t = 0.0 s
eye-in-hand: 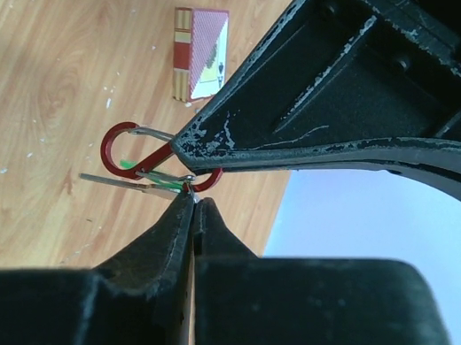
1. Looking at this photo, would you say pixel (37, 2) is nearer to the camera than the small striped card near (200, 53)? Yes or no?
yes
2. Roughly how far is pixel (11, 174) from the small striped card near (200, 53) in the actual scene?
approximately 20.5 cm
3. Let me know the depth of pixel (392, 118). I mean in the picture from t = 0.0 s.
approximately 12.6 cm
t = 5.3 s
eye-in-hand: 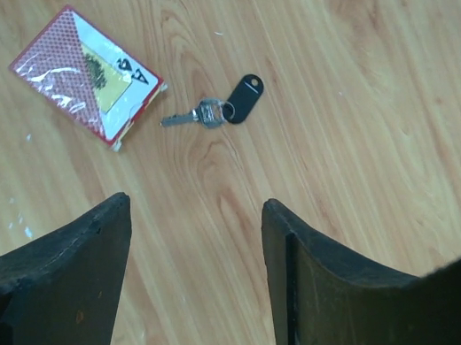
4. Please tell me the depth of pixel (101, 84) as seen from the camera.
approximately 27.1 cm
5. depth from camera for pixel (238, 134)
approximately 32.4 cm
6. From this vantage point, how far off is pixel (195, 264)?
approximately 31.0 cm
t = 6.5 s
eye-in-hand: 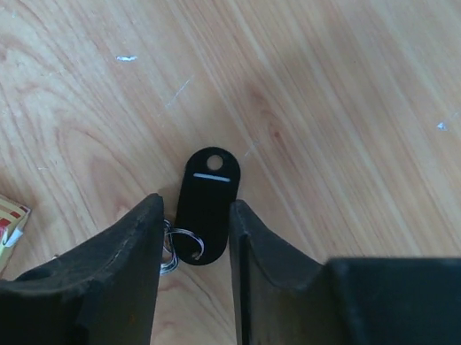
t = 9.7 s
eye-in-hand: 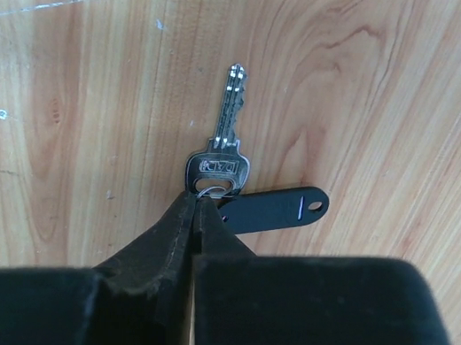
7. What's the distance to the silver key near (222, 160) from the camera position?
approximately 14.5 cm
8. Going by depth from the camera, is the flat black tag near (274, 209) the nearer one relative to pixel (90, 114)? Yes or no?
no
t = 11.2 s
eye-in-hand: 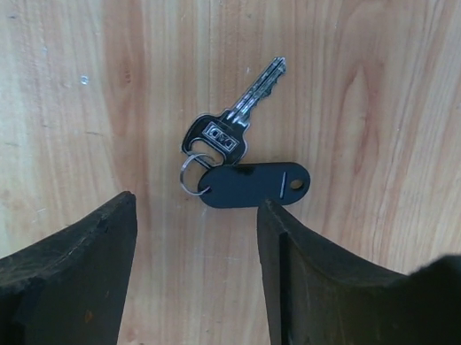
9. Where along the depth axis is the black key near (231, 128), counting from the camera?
approximately 15.4 cm
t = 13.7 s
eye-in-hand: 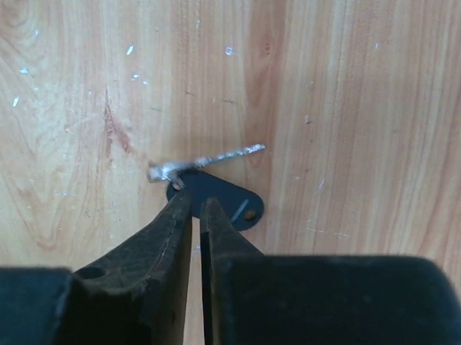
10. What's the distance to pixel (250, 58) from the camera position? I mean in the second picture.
approximately 33.0 cm
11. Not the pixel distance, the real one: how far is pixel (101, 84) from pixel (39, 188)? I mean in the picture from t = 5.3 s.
approximately 9.0 cm
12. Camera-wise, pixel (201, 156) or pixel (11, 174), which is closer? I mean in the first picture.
pixel (201, 156)
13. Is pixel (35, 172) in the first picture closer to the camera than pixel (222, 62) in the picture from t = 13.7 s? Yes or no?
no
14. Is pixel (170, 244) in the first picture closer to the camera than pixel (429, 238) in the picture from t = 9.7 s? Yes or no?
yes
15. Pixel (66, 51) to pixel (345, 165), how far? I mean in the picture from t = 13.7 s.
approximately 13.2 cm
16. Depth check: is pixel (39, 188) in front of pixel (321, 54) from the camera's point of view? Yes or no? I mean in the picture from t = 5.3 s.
yes
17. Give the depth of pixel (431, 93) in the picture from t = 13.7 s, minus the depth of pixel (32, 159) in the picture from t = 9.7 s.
4.3 cm
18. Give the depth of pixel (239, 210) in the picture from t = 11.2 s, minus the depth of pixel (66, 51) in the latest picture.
2.3 cm
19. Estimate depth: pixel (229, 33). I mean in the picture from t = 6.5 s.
approximately 13.8 cm
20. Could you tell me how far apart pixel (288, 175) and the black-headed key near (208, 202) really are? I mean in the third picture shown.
approximately 3.4 cm
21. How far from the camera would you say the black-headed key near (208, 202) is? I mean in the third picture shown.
approximately 15.0 cm
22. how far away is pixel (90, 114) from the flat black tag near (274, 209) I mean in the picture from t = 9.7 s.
approximately 8.4 cm
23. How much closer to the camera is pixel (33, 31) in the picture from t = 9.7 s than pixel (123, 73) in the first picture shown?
21.5 cm
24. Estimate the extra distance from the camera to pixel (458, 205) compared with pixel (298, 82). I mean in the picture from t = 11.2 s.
approximately 4.1 cm
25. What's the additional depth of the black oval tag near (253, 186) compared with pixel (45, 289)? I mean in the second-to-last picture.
approximately 9.1 cm
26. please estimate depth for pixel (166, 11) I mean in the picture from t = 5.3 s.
approximately 30.8 cm
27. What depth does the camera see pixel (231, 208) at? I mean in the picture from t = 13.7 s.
approximately 17.9 cm
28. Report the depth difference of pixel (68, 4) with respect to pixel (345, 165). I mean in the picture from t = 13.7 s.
approximately -3.5 cm
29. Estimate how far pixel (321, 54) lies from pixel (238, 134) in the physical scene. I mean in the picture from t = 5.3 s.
approximately 11.3 cm
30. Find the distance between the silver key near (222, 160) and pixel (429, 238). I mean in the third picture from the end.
approximately 13.2 cm
